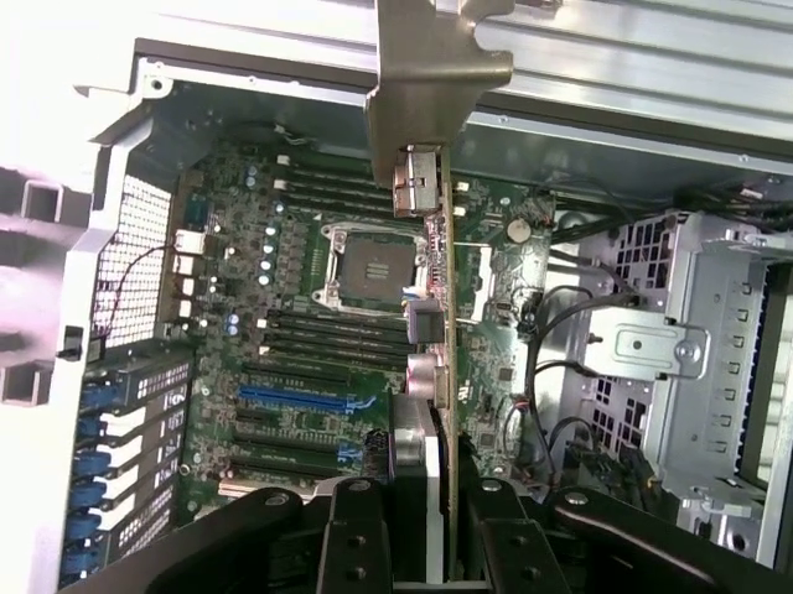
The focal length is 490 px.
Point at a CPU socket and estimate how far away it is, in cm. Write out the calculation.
Position in the image: (376, 260)
Opposite edges: (365, 313), (377, 225)
Apparent span = √((377 - 365)² + (313 - 225)²) = 89 px
True span ≈ 7.5 cm
Distance from the camera = focal length × true span / apparent span = 490 × 7.5 / 89 = 41.3 cm
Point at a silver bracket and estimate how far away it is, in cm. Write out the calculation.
Position in the image: (635, 345)
Opposite edges: (588, 337), (705, 354)
Apparent span = √((705 - 588)² + (354 - 337)²) = 118 px
True span ≈ 8.4 cm
Distance from the camera = focal length × true span / apparent span = 490 × 8.4 / 118 = 34.9 cm
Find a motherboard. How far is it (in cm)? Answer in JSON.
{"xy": [304, 277], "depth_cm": 41.1}
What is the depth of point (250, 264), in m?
0.411
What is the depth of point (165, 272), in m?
0.376
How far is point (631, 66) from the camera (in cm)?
43.5
